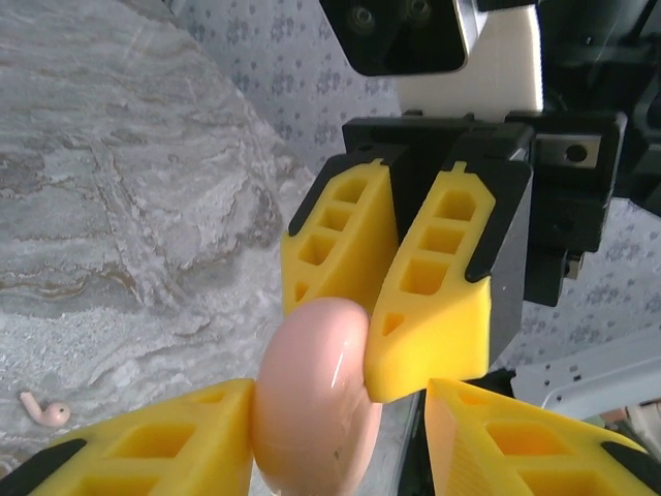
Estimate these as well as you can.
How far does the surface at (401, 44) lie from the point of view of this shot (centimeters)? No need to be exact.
12 cm.
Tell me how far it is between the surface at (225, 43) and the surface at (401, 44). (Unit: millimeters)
698 mm.
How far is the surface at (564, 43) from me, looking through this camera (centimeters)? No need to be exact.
16 cm.
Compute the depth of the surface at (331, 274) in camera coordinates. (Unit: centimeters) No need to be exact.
11 cm.
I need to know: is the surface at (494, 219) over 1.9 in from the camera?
Yes.
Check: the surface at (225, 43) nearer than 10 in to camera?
No.
